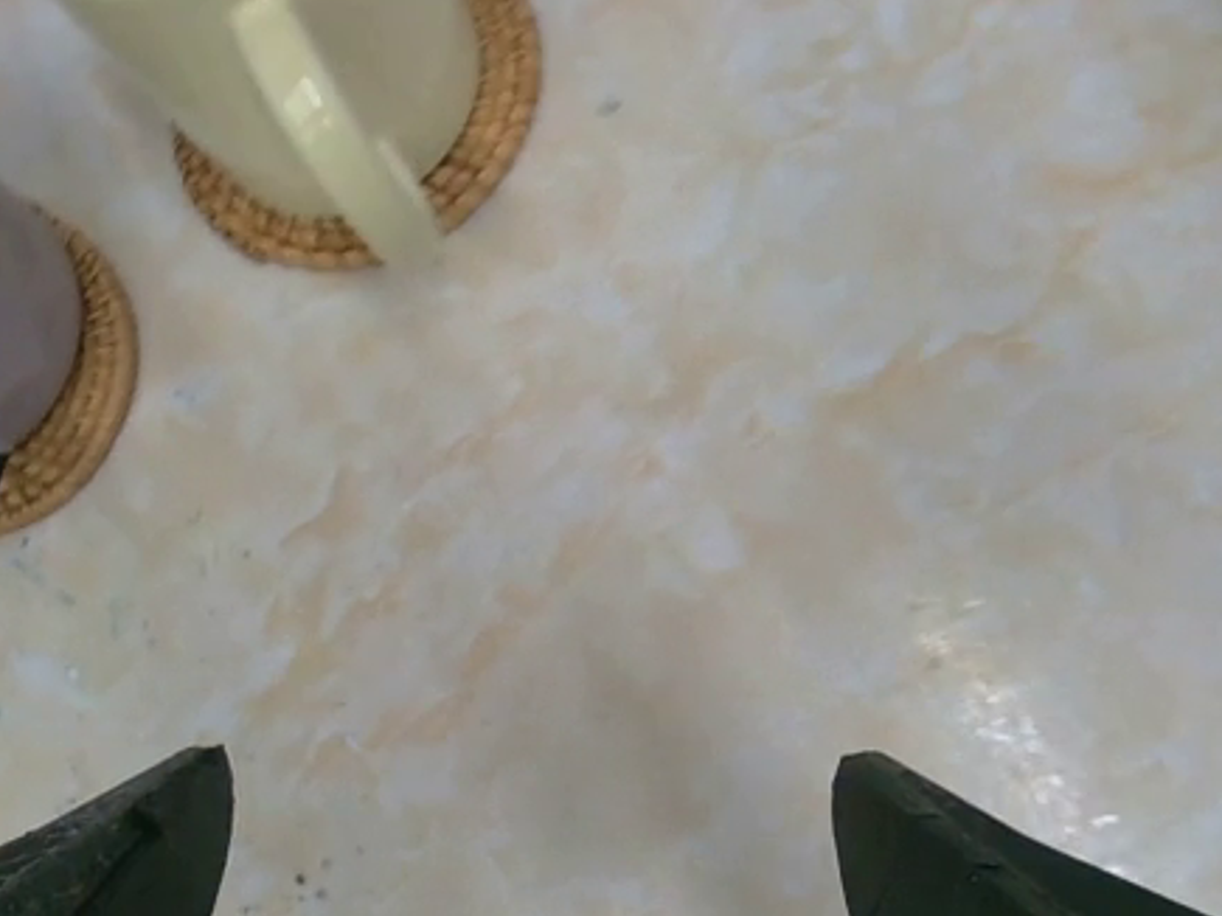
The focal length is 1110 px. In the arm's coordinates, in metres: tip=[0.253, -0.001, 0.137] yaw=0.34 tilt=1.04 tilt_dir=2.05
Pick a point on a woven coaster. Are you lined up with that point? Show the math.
Woven coaster: at (498, 122)
Where the gripper would land if lowered vertically: (652, 781)
Gap right in the picture ≈ -0.038 m
Gap up in the picture ≈ 0.171 m
Picture right, in the arm's axes = (cos(yaw), sin(yaw)) = (cos(0.34), sin(0.34)) = (0.943, 0.333)
Picture up, in the arm's axes = (-sin(yaw), cos(yaw)) = (-0.333, 0.943)
Move = gap right × picture right + gap up × picture up = -0.038 × (0.943, 0.333) + 0.171 × (-0.333, 0.943) = (-0.093, 0.149) m
Goal = tip + move = (0.253, -0.001) + (-0.093, 0.149) = (0.160, 0.148) m
Length of the move = √((-0.093)² + 0.149²) = 0.176 m
Lined up (within 0.02 m)? 0.176 ≥ 0.02, so no
